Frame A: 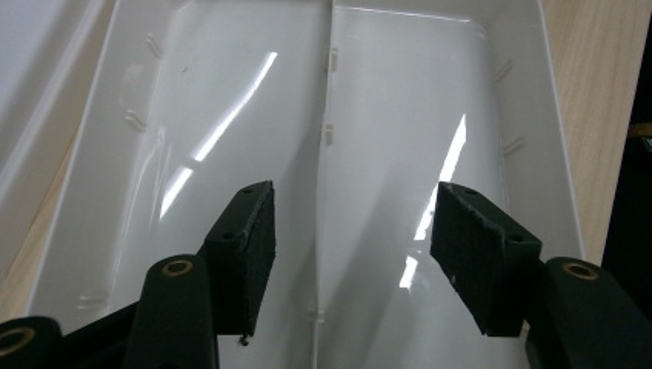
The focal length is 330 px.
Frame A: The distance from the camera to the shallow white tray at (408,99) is 16.3 centimetres.
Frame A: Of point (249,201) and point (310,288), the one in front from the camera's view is point (249,201).
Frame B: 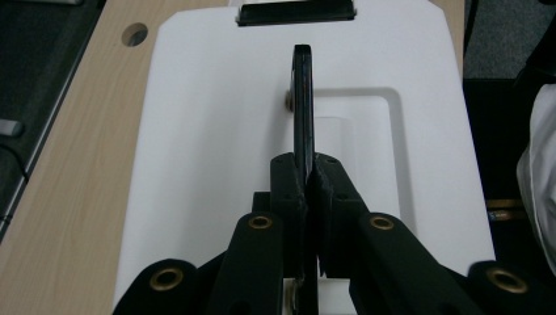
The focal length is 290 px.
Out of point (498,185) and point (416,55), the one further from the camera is point (498,185).
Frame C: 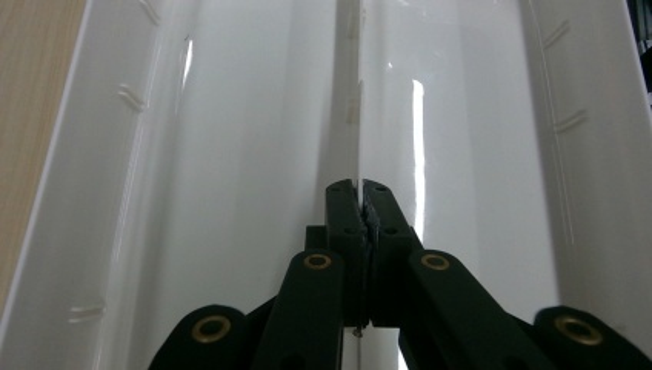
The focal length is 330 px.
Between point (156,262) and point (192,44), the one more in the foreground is point (156,262).
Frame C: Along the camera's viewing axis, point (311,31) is 21.1 centimetres out.
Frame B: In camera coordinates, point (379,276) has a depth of 6.0 centimetres.
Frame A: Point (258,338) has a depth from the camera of 13.1 centimetres.
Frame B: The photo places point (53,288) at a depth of 38.7 centimetres.
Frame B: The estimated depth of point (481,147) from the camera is 44.9 centimetres.
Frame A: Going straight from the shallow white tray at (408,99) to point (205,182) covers 10.3 centimetres.
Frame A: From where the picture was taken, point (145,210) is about 14.4 centimetres away.
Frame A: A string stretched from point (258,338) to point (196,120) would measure 10.0 centimetres.
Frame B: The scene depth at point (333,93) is 20.7 centimetres.
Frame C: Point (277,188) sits 19.0 centimetres from the camera.
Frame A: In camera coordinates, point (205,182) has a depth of 14.8 centimetres.
